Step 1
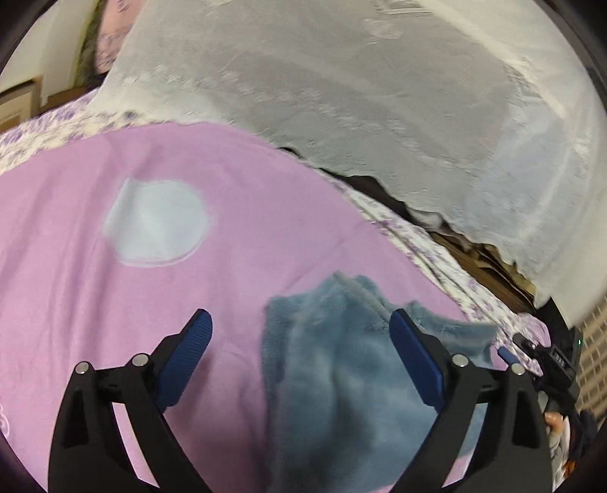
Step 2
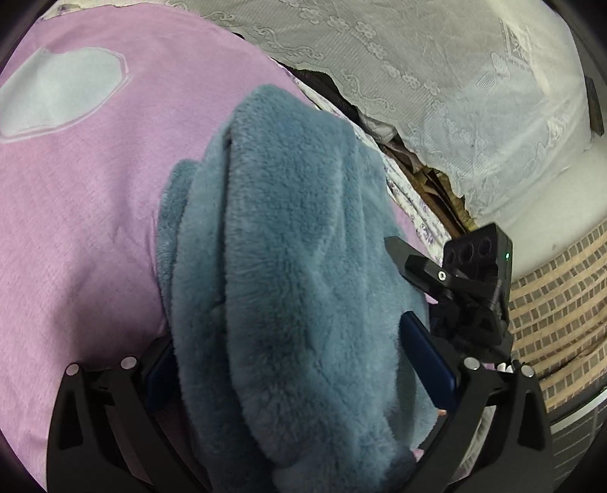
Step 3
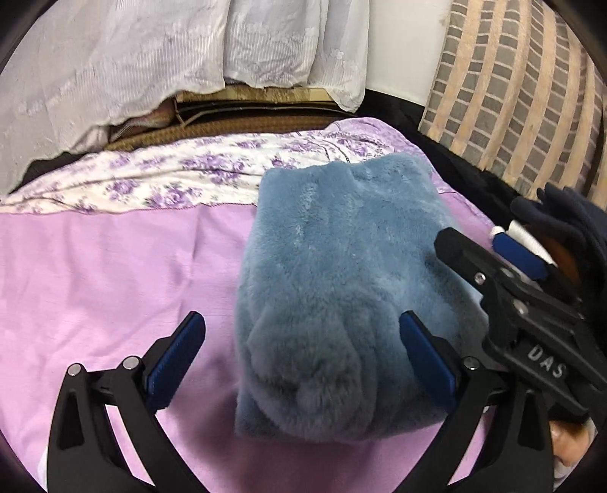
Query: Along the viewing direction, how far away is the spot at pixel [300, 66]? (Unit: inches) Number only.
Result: 18.6
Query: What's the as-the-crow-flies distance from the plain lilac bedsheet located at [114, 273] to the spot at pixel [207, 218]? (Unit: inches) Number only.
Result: 4.7
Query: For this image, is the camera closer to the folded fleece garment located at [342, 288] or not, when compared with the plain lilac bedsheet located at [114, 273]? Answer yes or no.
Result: yes
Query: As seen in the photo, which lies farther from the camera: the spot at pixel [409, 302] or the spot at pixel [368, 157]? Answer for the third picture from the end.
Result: spot at pixel [368, 157]
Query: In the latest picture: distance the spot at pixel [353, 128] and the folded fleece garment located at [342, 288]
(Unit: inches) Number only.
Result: 19.4
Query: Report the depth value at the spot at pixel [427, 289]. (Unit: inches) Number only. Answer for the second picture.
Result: 4.6
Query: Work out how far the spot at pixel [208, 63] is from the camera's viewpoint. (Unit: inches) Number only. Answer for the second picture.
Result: 8.2
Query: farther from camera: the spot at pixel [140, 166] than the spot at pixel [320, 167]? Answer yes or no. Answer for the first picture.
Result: no
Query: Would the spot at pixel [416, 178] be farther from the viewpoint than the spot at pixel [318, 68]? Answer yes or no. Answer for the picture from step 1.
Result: yes
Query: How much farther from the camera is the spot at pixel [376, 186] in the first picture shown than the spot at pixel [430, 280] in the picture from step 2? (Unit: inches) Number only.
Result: 19.0
